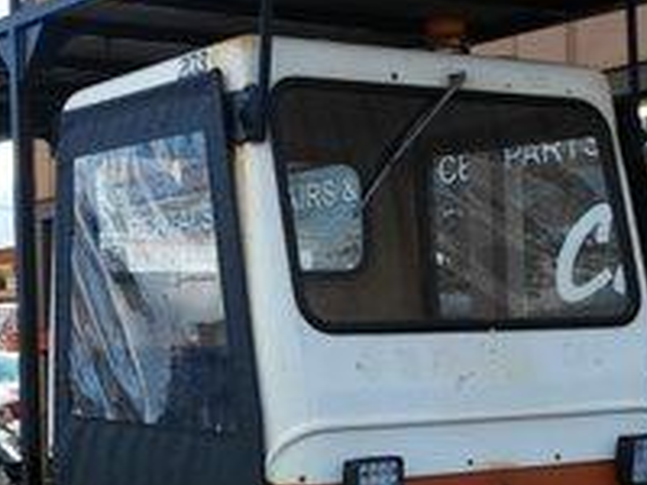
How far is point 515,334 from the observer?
505 cm

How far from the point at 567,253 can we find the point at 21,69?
6.10ft

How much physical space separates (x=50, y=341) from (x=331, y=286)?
1296 millimetres

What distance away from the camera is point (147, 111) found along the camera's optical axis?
5065 mm

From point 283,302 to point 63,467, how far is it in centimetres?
125

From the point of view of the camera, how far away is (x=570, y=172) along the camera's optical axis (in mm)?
5454

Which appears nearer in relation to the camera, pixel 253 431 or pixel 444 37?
pixel 253 431

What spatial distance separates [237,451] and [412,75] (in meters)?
1.27

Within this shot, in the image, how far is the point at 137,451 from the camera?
5.05m

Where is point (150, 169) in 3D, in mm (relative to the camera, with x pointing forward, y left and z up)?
(5057, 511, 214)

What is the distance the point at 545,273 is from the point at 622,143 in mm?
624

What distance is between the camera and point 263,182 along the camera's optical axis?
4639 millimetres

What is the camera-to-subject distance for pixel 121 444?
513 centimetres

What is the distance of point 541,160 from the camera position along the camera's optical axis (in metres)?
5.41

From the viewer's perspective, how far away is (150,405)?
5013 mm

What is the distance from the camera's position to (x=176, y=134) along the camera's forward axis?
16.1 ft

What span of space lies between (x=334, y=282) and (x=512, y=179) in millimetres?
870

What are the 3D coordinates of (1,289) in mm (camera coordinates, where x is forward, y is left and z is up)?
(12253, 2314, -337)

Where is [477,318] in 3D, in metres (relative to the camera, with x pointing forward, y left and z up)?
(5.02, -0.45, -0.22)

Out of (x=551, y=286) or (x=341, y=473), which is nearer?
(x=341, y=473)
